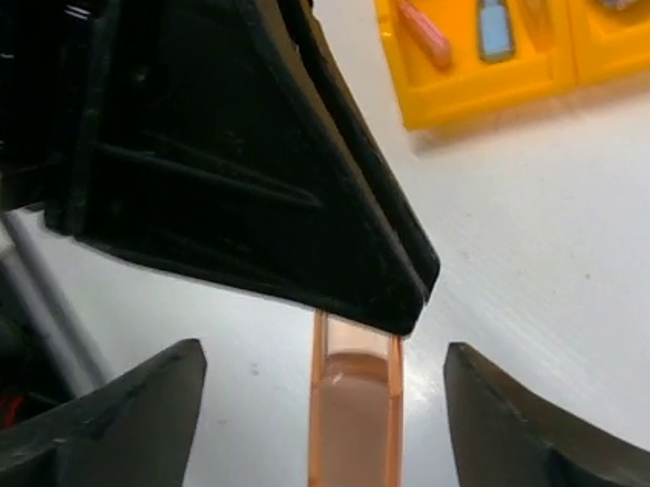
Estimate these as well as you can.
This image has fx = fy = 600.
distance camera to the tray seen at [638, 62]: 39.9 cm.
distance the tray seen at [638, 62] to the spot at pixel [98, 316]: 42.7 cm.
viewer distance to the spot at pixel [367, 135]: 15.4 cm.
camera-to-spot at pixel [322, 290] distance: 14.1 cm.
